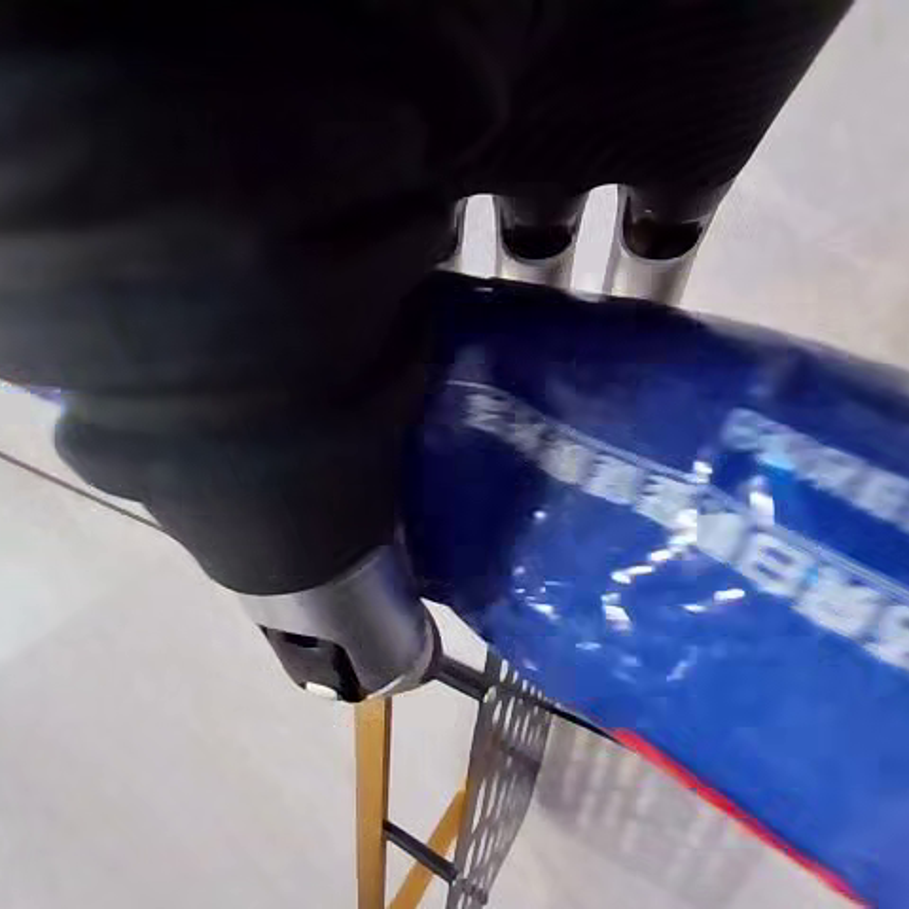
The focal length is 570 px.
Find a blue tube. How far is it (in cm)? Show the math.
Pixel: (699, 569)
Opposite edges: (714, 802), (793, 337)
Size in pixels = √((793 − 714)² + (802 − 337)²) = 472 px
Actual size ≈ 6.0 cm
Distance = focal length × actual size ÷ size in pixels = 570 × 6.0 ÷ 472 = 7.2 cm
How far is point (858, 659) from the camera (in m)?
0.060
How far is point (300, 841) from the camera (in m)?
0.518
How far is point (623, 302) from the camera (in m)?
0.084
